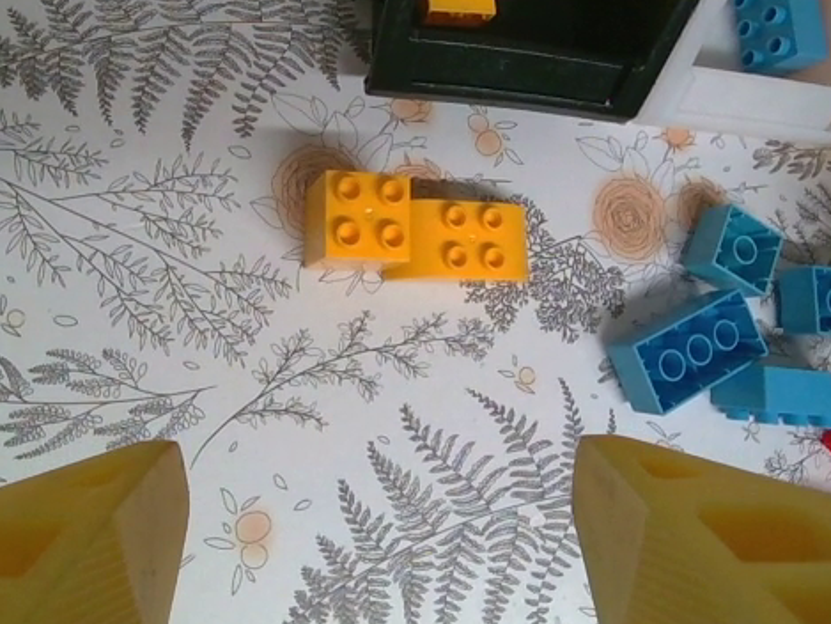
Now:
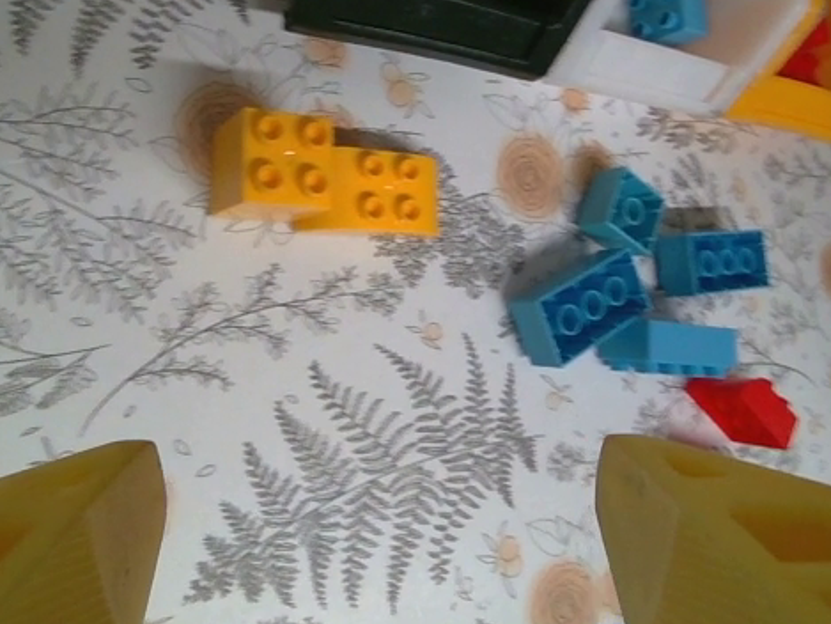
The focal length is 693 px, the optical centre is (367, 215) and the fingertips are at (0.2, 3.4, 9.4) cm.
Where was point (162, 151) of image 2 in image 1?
[261, 210]
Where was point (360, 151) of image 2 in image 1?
[444, 203]
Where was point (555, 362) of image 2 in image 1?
[656, 409]
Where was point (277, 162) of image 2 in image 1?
[357, 219]
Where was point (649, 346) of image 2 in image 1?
[766, 395]
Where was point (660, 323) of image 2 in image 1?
[779, 370]
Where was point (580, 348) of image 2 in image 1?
[685, 395]
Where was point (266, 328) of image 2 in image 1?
[358, 372]
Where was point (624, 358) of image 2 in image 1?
[742, 407]
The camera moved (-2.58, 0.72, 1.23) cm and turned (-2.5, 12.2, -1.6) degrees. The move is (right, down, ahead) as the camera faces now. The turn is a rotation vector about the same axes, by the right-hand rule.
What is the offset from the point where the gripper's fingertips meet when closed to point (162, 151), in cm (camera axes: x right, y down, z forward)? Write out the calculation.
Match in image 1: (261, 210)
Lens distortion: small
With the camera's turn undone = (261, 210) rotated by (2.5, -12.2, 1.6) degrees = (103, 173)
Disparity in x = 103 - 162 = -59 px
Pixels from centre = 103 - 367 = -264 px
Depth = (focal length · move right - pixels from centre · move ahead) / disparity = (693 · (-2.58) - (-264) · 1.23) / (-59) = (-1787.94 - (-324.72)) / (-59) = -1463.22 / (-59) = 24.8 cm
Right of the camera = (x - centre x) · depth / focal length = (162 - 367) · 24.8 / 693 = -7.3 cm
Down from the camera = (y - centre y) · depth / focal length = (151 - 215) · 24.8 / 693 = -2.3 cm
Offset = (right, down, depth) - fingertips = (-7.3, -2.3, 24.8) - (0.2, 3.4, 9.4) = (-7.5, -5.7, 15.4) cm
Between the fingers? no
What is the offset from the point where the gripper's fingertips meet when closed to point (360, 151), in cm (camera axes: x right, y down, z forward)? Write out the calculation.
Match in image 1: (444, 203)
Lens distortion: small
With the camera's turn undone = (444, 203) rotated by (2.5, -12.2, 1.6) degrees = (297, 173)
Disparity in x = 297 - 360 = -63 px
Pixels from centre = 297 - 367 = -70 px
Depth = (focal length · move right - pixels from centre · move ahead) / disparity = (693 · (-2.58) - (-70) · 1.23) / (-63) = (-1787.94 - (-86.1)) / (-63) = -1701.84 / (-63) = 27.0 cm
Right of the camera = (x - centre x) · depth / focal length = (360 - 367) · 27.0 / 693 = -0.3 cm
Down from the camera = (y - centre y) · depth / focal length = (151 - 215) · 27.0 / 693 = -2.5 cm
Offset = (right, down, depth) - fingertips = (-0.3, -2.5, 27.0) - (0.2, 3.4, 9.4) = (-0.5, -5.9, 17.6) cm
Between the fingers? no
